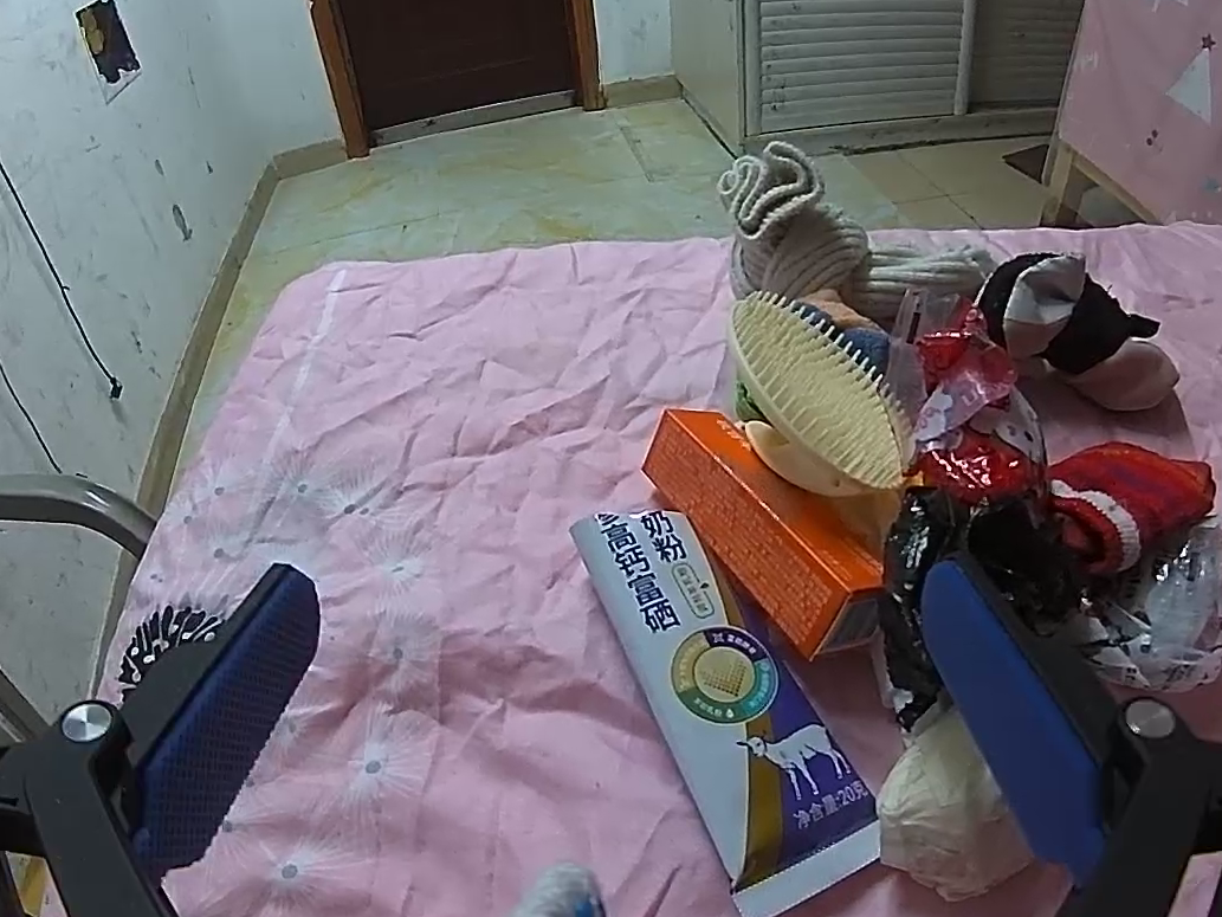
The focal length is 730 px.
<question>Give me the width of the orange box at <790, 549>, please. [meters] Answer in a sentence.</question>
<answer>I'd estimate 0.031 meters.</answer>
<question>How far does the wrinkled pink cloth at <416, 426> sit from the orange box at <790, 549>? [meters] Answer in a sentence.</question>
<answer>The distance is about 0.152 meters.</answer>
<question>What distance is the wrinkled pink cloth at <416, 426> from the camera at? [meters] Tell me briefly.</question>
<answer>About 0.269 meters.</answer>
